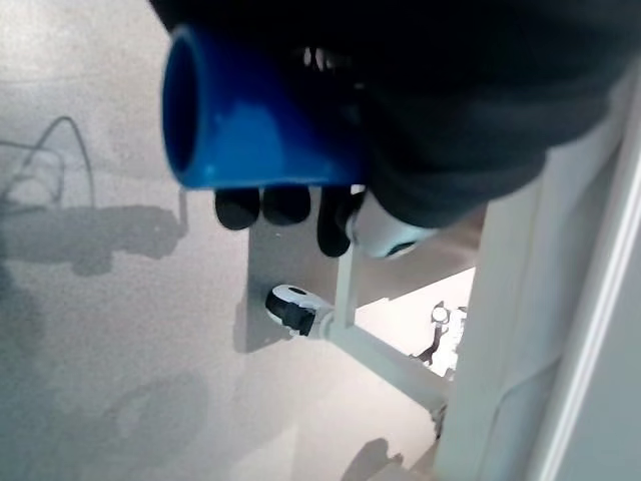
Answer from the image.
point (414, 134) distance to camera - 6 cm.
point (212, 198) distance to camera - 53 cm.
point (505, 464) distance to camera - 24 cm.
